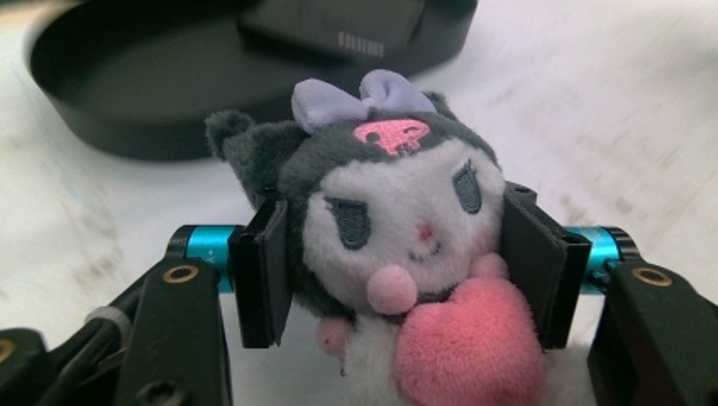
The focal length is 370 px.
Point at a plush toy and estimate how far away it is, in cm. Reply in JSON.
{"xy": [381, 171], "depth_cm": 8.7}
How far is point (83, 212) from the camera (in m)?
0.169
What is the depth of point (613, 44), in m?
0.311
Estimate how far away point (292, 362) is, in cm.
13.7
